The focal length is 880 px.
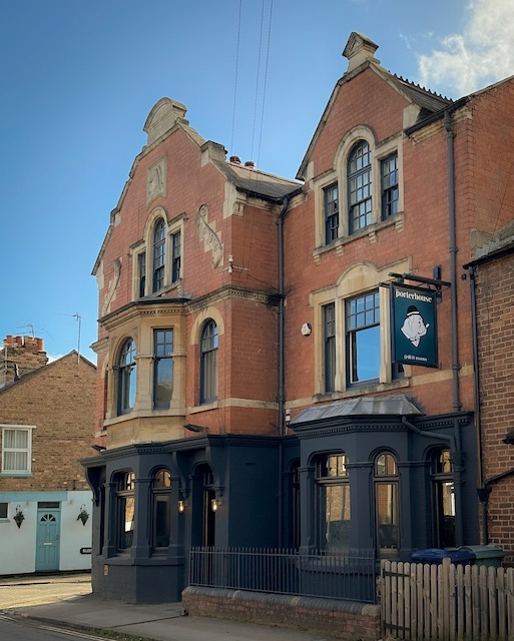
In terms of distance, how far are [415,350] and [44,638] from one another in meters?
8.54

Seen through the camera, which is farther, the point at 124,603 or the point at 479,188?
the point at 124,603

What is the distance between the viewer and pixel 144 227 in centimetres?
2469

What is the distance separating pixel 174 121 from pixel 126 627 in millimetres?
13352

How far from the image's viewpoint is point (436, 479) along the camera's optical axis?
16.5 meters

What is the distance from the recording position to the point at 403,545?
53.9 ft

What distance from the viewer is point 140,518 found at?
2152 cm

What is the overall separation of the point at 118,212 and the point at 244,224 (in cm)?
657

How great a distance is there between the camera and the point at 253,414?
802 inches

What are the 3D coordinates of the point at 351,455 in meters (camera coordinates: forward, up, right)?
(17.03, -2.62, 1.83)

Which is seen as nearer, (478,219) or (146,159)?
(478,219)

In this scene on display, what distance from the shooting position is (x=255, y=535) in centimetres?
1973

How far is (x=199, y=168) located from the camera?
74.5 feet

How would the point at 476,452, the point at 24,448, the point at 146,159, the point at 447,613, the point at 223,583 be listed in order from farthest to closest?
the point at 24,448 → the point at 146,159 → the point at 223,583 → the point at 476,452 → the point at 447,613

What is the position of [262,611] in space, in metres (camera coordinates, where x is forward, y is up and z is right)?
(16.16, -5.36, 0.09)

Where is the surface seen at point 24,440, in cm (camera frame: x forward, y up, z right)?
(3441, -470, -912)

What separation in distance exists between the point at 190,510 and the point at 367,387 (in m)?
5.69

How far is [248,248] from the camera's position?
21.1 m

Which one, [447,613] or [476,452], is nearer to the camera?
[447,613]

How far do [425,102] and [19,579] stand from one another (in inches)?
909

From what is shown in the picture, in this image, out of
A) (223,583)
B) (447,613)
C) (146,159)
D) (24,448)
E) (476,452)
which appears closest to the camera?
(447,613)

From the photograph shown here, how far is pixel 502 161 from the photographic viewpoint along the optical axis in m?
17.2

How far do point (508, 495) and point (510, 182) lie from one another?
20.3 feet
